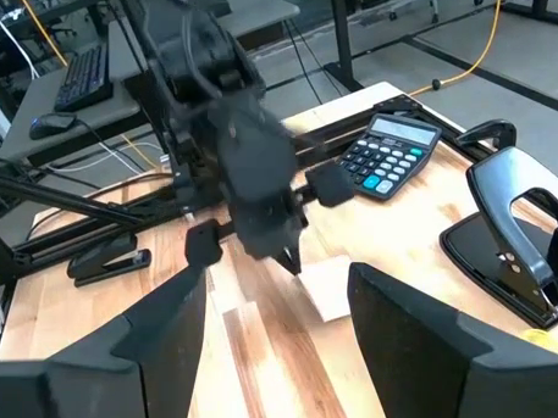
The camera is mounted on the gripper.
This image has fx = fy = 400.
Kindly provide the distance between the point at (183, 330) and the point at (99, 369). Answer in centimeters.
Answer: My estimate is 3.4 centimeters.
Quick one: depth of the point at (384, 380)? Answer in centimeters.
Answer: Maybe 8.7 centimeters.
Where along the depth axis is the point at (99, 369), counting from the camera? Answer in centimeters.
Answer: 4.4 centimeters from the camera.
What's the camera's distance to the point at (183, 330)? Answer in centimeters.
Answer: Roughly 7.7 centimeters.
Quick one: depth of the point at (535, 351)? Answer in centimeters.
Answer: Around 6.5 centimeters.
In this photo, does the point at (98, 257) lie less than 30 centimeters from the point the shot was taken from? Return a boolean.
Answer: False
